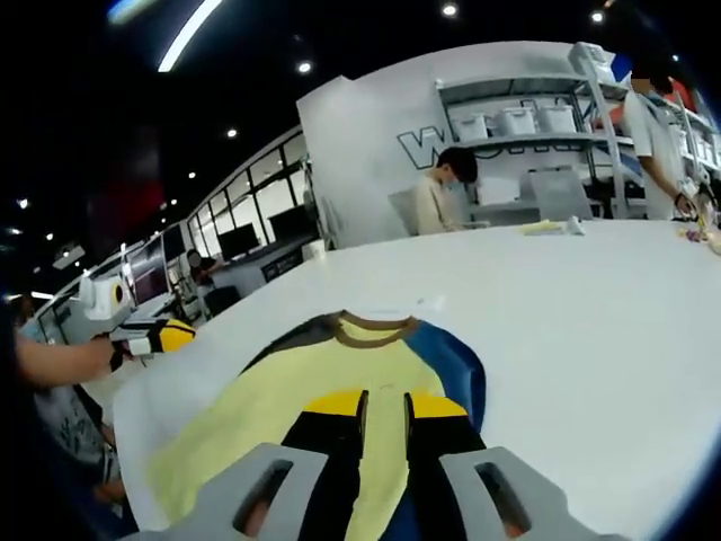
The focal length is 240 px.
Going by depth from the camera, is the blue sleeve at column 450, row 362 the nearer one relative to pixel column 391, row 272? Yes or no?
=> yes
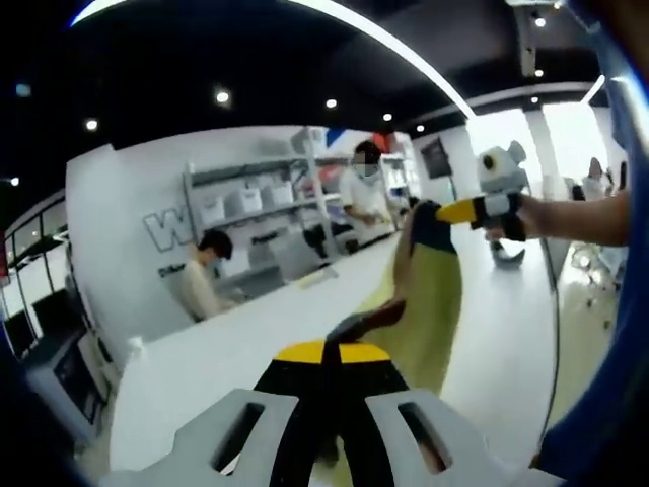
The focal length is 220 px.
Going by depth from the camera, is the bench at column 233, row 355 the nearer one relative to pixel column 490, row 269? Yes or no?
=> yes
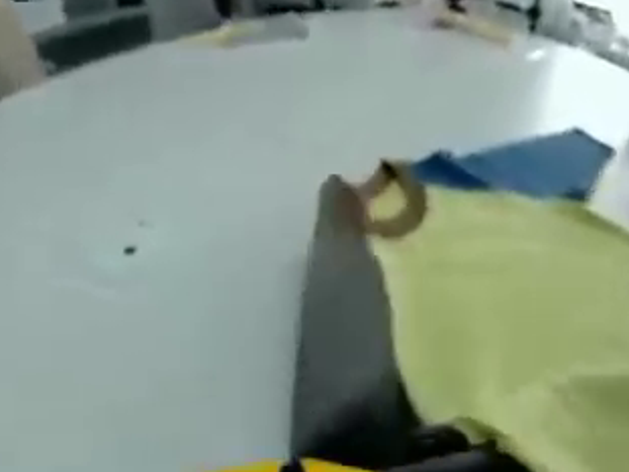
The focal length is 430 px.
Going by depth from the camera, is pixel column 401, row 126 the nearer one relative to the white tabletop at column 35, row 333? Yes or no?
=> no
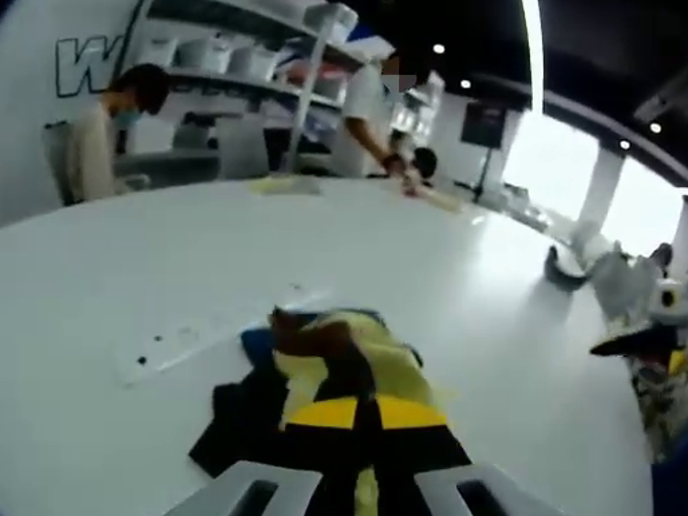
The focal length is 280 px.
Going by depth from the camera, is pixel column 263, row 175 the nearer one relative to the pale template strip at column 193, row 342? Yes or no?
=> no
